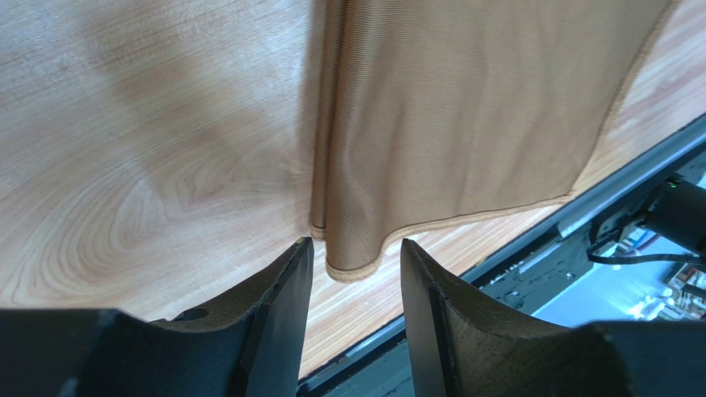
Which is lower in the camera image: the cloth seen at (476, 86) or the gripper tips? the gripper tips
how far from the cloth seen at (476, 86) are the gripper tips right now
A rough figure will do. 0.11 meters
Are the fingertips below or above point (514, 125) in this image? below
